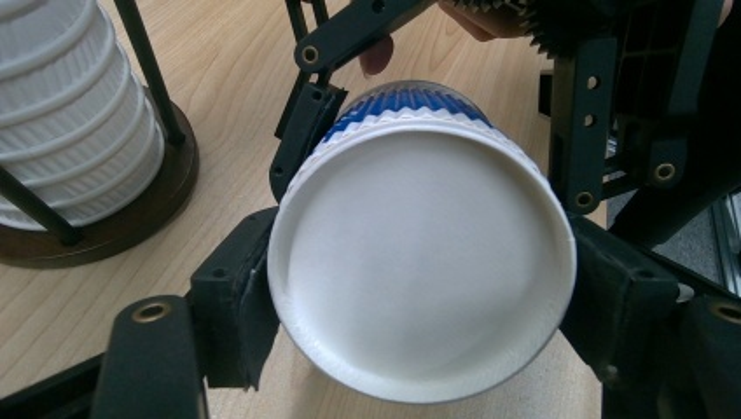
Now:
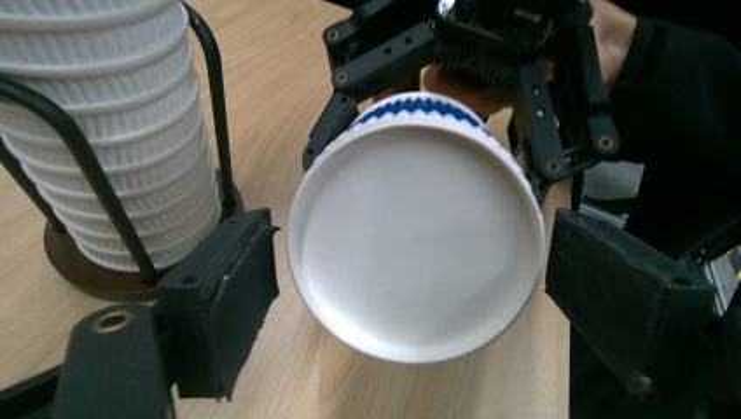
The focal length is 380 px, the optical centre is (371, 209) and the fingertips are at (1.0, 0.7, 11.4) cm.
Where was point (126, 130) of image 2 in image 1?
out of view
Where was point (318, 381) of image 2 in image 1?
[291, 365]
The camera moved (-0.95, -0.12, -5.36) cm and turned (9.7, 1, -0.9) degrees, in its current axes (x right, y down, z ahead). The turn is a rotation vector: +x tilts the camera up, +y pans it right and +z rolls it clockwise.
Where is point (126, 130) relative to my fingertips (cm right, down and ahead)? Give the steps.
In image 1: out of view, so can't triangulate
Depth by eye ~ 14.5 cm
Right of the camera = (x - centre x) * depth / focal length = (126 - 371) * 14.5 / 380 = -9.3 cm
Down from the camera = (y - centre y) * depth / focal length = (130 - 209) * 14.5 / 380 = -3.0 cm
Offset = (right, down, depth) - fingertips = (-9.3, -3.0, 14.5) - (1.0, 0.7, 11.4) = (-10.3, -3.7, 3.1) cm
Between the fingers? no
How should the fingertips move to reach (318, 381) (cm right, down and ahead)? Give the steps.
In image 1: (291, 365)
Lens distortion: small
Without the rotation = (291, 365) rotated by (-9.7, -1, 0.9) degrees = (273, 446)
Parallax in y = 446 - 381 = 65 px
Pixels from centre = 446 - 209 = 237 px
Depth = (focal length * move down - pixels from centre * move ahead) / parallax = (380 * (-0.12) - 237 * (-5.36)) / 65 = (-45.6 - (-1270.32)) / 65 = 1224.72 / 65 = 18.8 cm
Right of the camera = (x - centre x) * depth / focal length = (318 - 371) * 18.8 / 380 = -2.6 cm
Down from the camera = (y - centre y) * depth / focal length = (381 - 209) * 18.8 / 380 = 8.5 cm
Offset = (right, down, depth) - fingertips = (-2.6, 8.5, 18.8) - (1.0, 0.7, 11.4) = (-3.6, 7.8, 7.4) cm
Between the fingers? no
